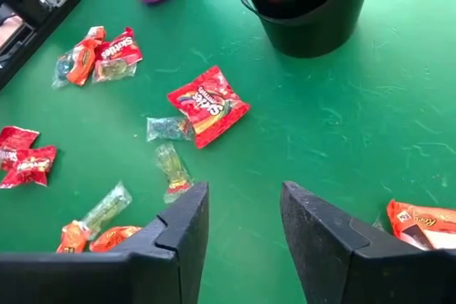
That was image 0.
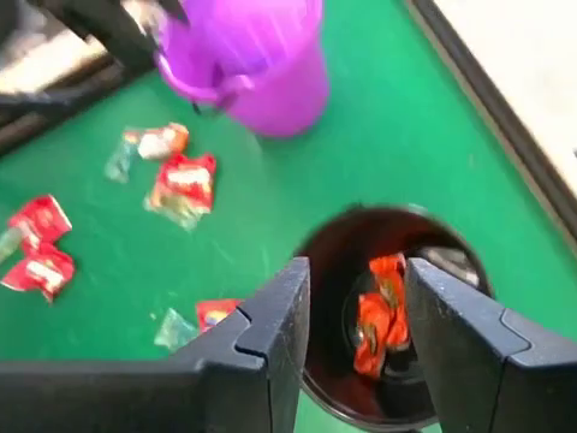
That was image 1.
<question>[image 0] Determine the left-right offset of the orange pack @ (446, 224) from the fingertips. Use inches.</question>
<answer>6.7 inches right</answer>
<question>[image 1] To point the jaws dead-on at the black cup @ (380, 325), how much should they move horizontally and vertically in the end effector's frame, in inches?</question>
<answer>1.3 inches right, 5.9 inches down</answer>
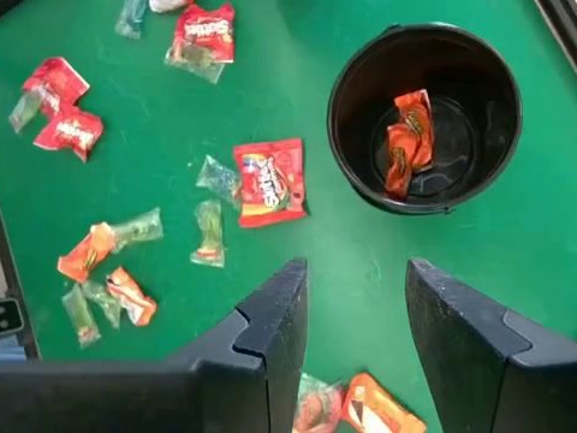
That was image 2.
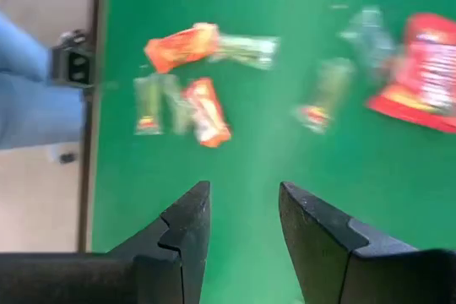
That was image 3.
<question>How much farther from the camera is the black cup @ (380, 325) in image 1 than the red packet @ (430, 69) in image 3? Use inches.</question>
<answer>3.6 inches</answer>
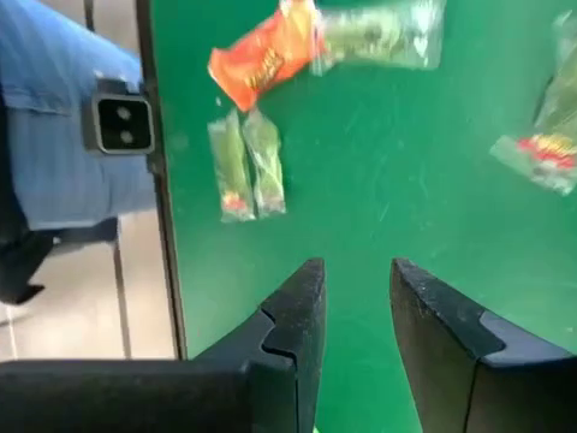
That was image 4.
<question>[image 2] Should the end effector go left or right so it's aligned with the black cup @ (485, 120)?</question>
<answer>Right</answer>
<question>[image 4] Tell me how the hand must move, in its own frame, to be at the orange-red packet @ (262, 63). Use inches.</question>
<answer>2.0 inches left, 2.3 inches up, 6.2 inches forward</answer>
